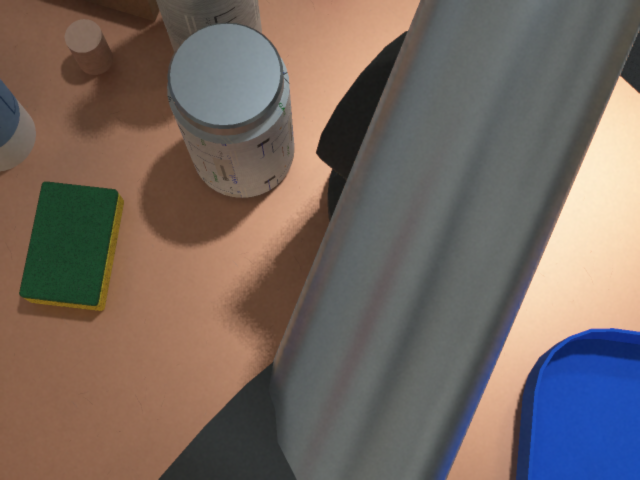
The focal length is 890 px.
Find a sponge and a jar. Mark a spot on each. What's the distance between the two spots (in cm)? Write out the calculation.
Sponge: pixel (72, 246), depth: about 66.8 cm
Jar: pixel (233, 108), depth: about 57.1 cm
Difference in the image plane: about 15.8 cm
Depth difference = 66.8 - 57.1 = 9.7 cm
Straight-line distance = sqrt(difference in the image plane^2 + depth difference^2) = sqrt(15.8^2 + 9.7^2) = 18.5 cm
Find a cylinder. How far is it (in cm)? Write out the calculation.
Position in the image: (89, 46)
Edges: (75, 21), (101, 73)
Size in pixels = sqrt((101 - 75)^2 + (73 - 21)^2) = 58 px
Real size: about 4.7 cm
Depth = focal length * real size / size in pixels = 890 * 4.7 / 58 = 72.1 cm
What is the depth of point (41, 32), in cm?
74.3
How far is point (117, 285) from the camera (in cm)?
68.8
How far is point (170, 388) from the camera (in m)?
0.667
